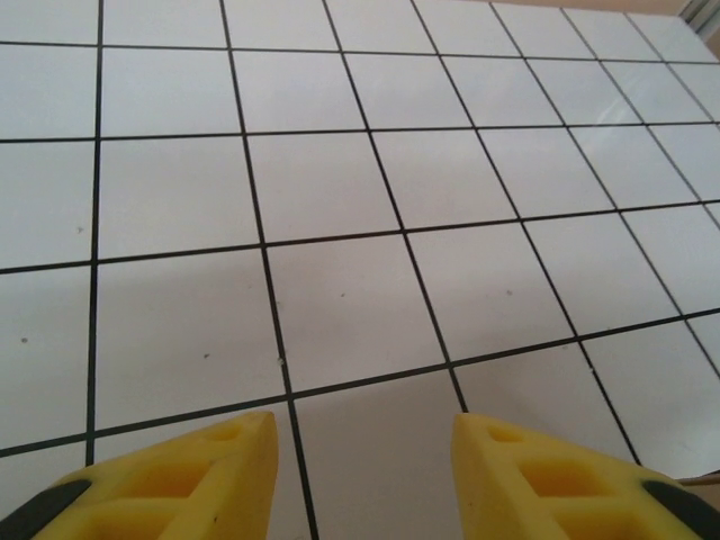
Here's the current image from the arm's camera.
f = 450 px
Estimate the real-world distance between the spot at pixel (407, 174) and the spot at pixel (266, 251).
13 cm
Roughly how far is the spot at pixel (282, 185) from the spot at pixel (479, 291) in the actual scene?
16 cm
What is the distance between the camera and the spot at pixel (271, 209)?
31 cm
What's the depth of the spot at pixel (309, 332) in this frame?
27 cm
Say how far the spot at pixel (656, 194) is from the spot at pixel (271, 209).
34 cm
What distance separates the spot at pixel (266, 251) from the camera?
29 cm
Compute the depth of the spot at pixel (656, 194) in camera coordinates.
40 cm
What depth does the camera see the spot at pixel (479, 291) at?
31 cm
